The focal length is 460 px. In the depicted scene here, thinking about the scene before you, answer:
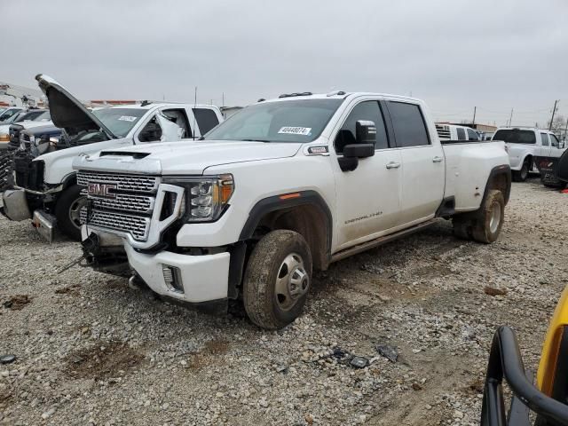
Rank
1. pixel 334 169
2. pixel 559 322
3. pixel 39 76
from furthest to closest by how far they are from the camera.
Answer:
1. pixel 39 76
2. pixel 334 169
3. pixel 559 322

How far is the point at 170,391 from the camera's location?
289 centimetres

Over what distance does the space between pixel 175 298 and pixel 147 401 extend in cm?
66

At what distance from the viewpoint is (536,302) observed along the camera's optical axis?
171 inches

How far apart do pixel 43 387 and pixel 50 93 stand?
4.38 meters

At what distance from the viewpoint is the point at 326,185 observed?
3816 millimetres

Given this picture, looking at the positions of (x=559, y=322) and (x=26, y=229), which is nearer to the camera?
(x=559, y=322)

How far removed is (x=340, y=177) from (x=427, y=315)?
1428mm

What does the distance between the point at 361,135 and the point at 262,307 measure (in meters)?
1.71

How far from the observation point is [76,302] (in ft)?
13.7

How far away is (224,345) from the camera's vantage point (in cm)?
341

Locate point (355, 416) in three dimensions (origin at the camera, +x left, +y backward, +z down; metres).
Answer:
(-0.42, -2.68, 1.20)

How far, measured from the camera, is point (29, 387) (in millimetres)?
2941

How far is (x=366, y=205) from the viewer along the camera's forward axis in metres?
4.29

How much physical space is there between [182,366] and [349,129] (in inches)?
99.0

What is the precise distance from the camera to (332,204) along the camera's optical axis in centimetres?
389

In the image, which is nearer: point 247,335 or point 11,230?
point 247,335

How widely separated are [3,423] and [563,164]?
330cm

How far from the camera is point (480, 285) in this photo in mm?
4766

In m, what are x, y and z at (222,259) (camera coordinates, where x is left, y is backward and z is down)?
(0.42, -3.07, 0.31)

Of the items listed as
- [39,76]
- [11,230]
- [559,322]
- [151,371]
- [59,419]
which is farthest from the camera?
[11,230]

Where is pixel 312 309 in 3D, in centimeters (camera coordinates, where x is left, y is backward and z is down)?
(-26, -404, 85)

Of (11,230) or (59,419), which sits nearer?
(59,419)
